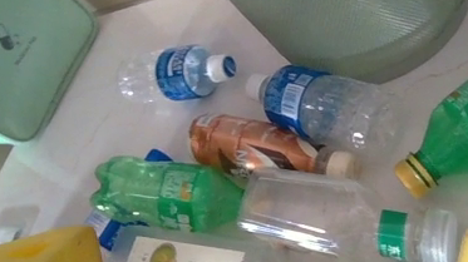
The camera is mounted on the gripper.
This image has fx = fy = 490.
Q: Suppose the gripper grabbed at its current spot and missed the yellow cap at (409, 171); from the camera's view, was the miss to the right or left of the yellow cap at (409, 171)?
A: left
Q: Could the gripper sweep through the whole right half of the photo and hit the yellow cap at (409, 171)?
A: yes
